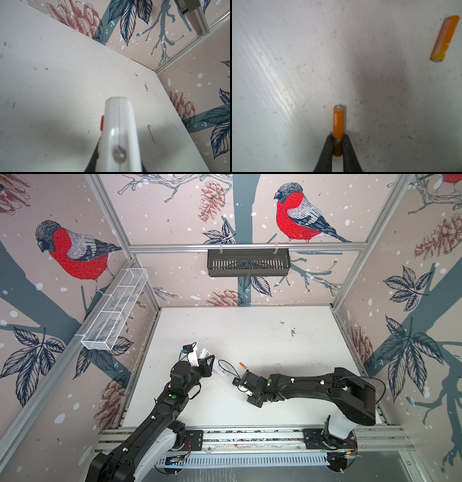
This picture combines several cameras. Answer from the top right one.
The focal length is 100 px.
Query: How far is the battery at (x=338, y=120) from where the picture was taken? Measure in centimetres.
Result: 8.9cm
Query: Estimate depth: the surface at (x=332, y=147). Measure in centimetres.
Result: 8.8cm
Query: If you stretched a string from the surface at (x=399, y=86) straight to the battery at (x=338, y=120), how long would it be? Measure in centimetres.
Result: 7.4cm
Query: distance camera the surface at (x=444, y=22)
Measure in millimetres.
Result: 115mm
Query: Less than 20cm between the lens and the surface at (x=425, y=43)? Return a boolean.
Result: true
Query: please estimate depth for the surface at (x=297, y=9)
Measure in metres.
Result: 0.074m
